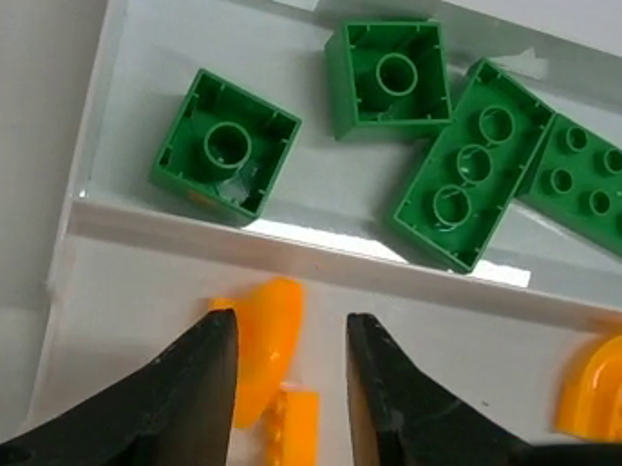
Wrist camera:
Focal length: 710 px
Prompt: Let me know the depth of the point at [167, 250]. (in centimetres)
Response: Around 20.7 centimetres.

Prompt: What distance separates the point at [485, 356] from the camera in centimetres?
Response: Around 23.1 centimetres.

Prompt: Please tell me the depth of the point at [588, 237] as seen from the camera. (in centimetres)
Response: Around 24.3 centimetres.

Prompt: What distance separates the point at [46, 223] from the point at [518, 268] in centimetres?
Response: Around 15.0 centimetres.

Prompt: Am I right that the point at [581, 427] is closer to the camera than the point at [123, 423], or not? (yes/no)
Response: No.

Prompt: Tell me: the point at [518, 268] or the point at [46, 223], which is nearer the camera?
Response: The point at [46, 223].

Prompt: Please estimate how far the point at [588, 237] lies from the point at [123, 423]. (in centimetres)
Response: Around 19.7 centimetres.

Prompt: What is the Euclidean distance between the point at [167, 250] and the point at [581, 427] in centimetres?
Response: Around 14.7 centimetres.

